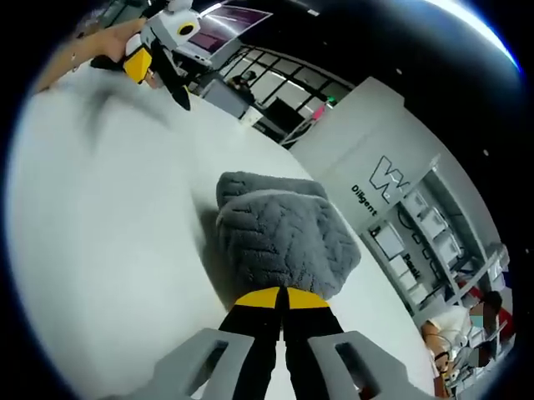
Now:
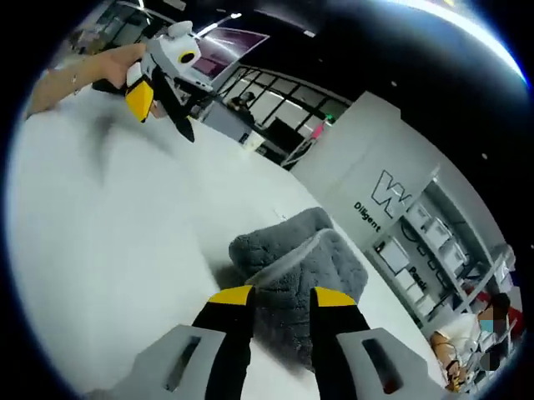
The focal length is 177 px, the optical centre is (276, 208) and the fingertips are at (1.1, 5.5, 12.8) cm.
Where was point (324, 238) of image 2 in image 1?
[312, 202]
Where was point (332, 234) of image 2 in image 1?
[323, 201]
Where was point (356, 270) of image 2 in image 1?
[346, 243]
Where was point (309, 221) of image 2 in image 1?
[302, 187]
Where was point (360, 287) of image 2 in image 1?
[349, 262]
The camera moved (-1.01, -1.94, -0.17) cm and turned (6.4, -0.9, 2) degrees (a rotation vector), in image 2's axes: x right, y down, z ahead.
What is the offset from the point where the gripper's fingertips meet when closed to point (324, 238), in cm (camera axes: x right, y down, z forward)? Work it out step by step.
Match in image 1: (312, 202)
Lens distortion: small
Without the rotation = (312, 202) rotated by (-6.4, 0.9, -2) degrees = (315, 220)
Shift in y = 220 - 238 = -18 px
Pixels from centre = 220 - 208 = 12 px
Depth = (focal length * move down - pixels from centre * move ahead) / shift = (177 * (-1.94) - 12 * (-0.17)) / (-18) = (-343.38 - (-2.04)) / (-18) = -341.34 / (-18) = 19.0 cm
Right of the camera ~ 5.3 cm
Down from the camera ~ 3.4 cm
From the fingertips = (right, down, depth) - fingertips = (5.3, 3.4, 19.0) - (1.1, 5.5, 12.8) = (4.2, -2.1, 6.2) cm
Would closing now pinch that exact spot? no
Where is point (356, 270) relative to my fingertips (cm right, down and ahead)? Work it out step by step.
Match in image 1: (346, 243)
Lens distortion: too large to triangulate
Estimated depth ~ 20.8 cm
Right of the camera ~ 10.7 cm
Down from the camera ~ 8.3 cm
From the fingertips = (right, down, depth) - fingertips = (10.7, 8.3, 20.8) - (1.1, 5.5, 12.8) = (9.6, 2.8, 8.0) cm
Would closing now pinch that exact spot? no
